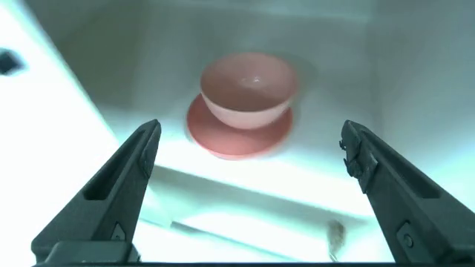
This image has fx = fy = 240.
Query: Would you mind estimating how wide the pink bowl at pixel (249, 84) is? Tell me briefly.
Result: 0.131m
Query: What's the camera's distance to the pink bowl at pixel (249, 84)? Tell me briefly.
Result: Approximately 0.400m.
